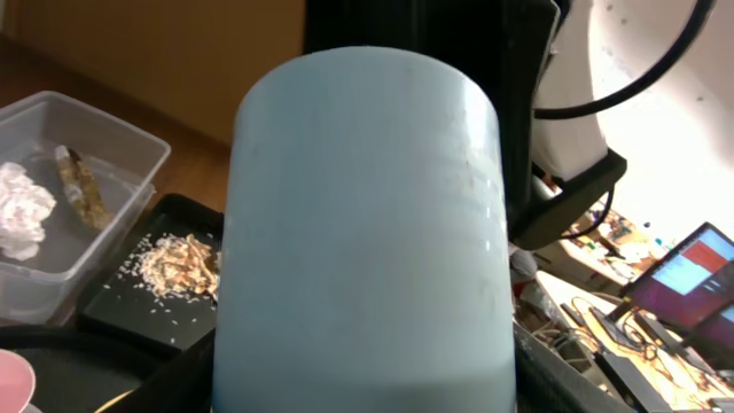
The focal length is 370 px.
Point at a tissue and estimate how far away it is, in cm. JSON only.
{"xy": [21, 212], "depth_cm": 43.3}
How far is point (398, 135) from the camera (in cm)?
6.7
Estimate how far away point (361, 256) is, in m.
0.061
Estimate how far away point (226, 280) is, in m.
0.073
